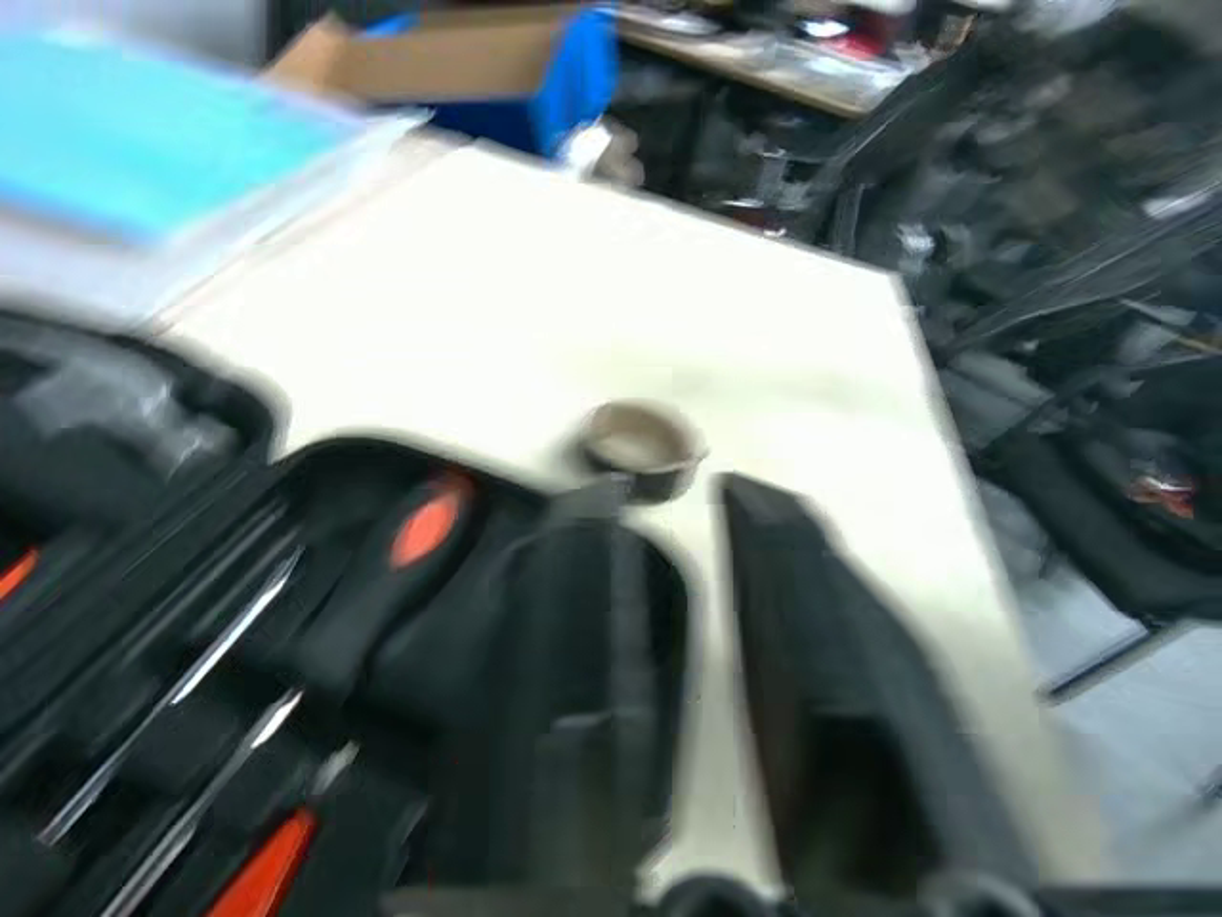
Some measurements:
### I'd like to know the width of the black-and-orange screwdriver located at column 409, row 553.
It's about 0.024 metres across.

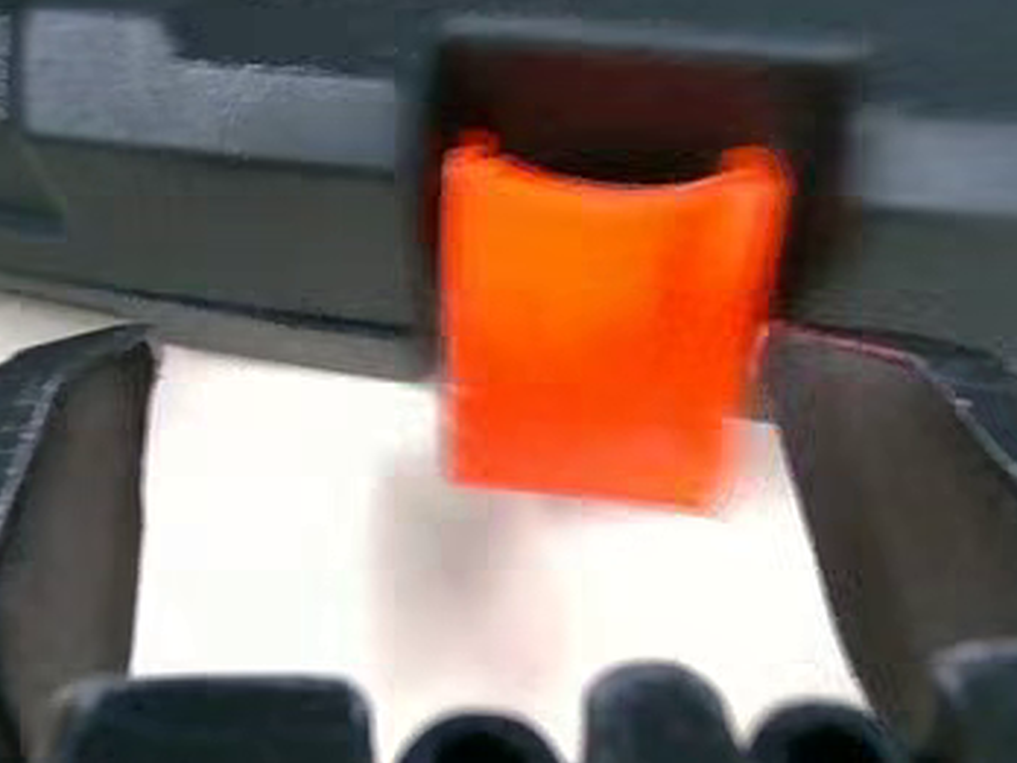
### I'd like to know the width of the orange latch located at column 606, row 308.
It's about 0.031 metres across.

